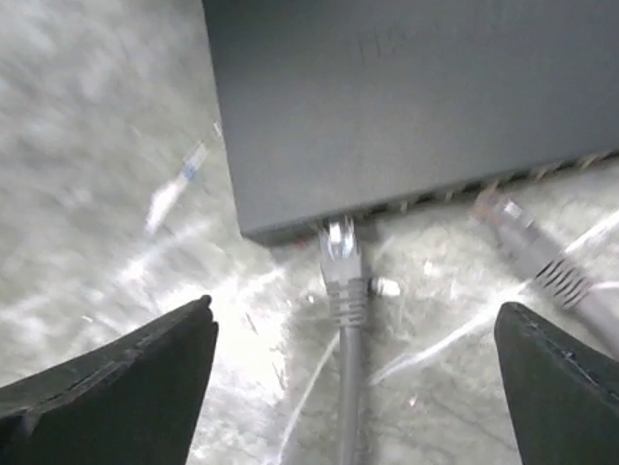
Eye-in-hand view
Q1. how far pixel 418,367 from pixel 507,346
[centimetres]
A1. Close to 4.7 centimetres.

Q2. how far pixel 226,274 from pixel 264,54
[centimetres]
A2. Close to 7.6 centimetres.

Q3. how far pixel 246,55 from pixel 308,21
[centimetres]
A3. Close to 2.3 centimetres.

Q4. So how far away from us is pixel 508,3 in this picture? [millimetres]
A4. 164 millimetres from the camera.

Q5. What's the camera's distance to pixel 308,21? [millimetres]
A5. About 180 millimetres from the camera.

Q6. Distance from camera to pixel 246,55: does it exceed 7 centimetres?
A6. Yes

